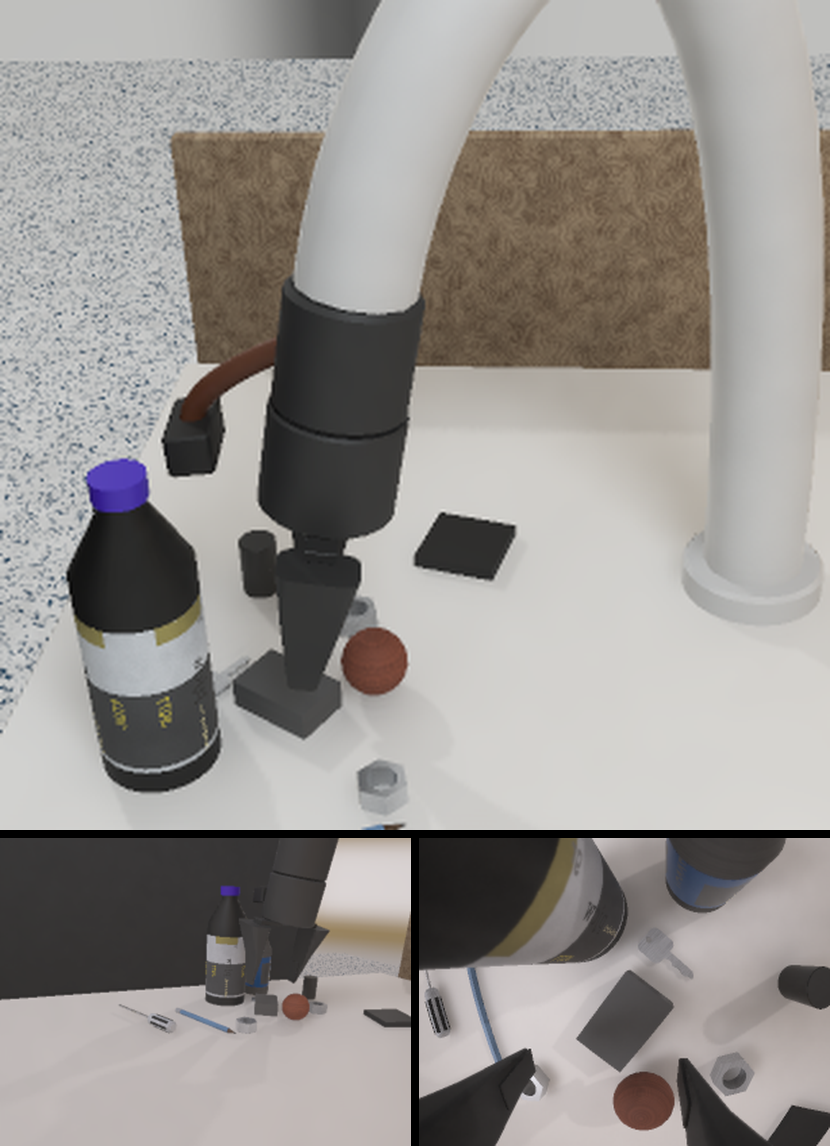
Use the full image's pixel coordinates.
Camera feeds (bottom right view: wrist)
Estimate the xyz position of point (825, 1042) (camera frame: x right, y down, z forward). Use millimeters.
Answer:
(155, 43, 144)

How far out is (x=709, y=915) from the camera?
14.8 centimetres

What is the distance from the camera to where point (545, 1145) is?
19.3 cm

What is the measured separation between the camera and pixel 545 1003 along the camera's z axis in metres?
0.173

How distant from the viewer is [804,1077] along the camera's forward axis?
0.150 metres

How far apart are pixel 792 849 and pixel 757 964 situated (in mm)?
96

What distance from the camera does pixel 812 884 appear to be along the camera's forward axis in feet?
0.429

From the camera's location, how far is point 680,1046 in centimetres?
16.2

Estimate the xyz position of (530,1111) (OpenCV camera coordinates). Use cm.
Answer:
(-8.4, 10.6, 18.9)

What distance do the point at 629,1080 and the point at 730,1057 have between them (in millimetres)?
69

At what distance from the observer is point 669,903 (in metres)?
0.151

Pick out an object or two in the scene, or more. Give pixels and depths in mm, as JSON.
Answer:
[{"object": "bottle", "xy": [453, 853], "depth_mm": 26}, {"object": "pencil", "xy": [482, 1013], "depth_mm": 177}, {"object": "key", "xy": [661, 951], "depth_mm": 153}, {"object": "nut", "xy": [539, 1082], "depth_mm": 168}, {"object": "ball", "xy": [644, 1100], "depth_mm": 132}, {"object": "block", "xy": [625, 1020], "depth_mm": 146}]

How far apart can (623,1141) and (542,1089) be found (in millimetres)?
79

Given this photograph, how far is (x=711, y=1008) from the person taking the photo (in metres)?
0.155
